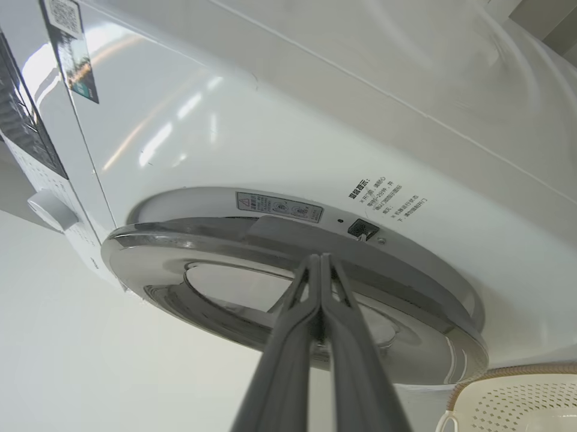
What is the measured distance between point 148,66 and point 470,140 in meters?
0.185

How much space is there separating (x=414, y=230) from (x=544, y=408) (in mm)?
421

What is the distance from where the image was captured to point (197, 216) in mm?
225

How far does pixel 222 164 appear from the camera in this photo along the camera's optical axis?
0.187 meters

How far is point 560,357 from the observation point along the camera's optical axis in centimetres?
27.0

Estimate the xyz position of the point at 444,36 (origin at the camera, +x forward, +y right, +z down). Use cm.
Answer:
(23.0, 12.8, -14.9)

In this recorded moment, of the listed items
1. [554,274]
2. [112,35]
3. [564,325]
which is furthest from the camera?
[564,325]

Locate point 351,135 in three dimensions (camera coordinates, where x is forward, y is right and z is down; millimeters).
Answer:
(146, 32, -41)

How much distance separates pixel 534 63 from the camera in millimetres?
271

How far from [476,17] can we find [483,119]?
0.574 ft

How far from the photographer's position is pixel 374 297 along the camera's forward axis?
191 millimetres

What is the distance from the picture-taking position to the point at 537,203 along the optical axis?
0.533 ft

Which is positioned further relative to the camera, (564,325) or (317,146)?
(564,325)

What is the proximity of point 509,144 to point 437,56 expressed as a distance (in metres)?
0.085

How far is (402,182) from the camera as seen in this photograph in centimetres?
15.3

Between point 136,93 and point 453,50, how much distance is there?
0.232 metres

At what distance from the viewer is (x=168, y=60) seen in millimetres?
145

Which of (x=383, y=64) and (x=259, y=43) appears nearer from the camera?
(x=259, y=43)

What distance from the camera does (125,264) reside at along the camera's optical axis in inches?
11.52

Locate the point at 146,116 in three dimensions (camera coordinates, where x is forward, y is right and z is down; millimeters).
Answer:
(180, -84, -60)

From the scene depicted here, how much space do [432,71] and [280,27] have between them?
0.358 ft

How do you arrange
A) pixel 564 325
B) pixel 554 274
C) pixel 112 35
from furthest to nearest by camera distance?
pixel 564 325 > pixel 554 274 > pixel 112 35
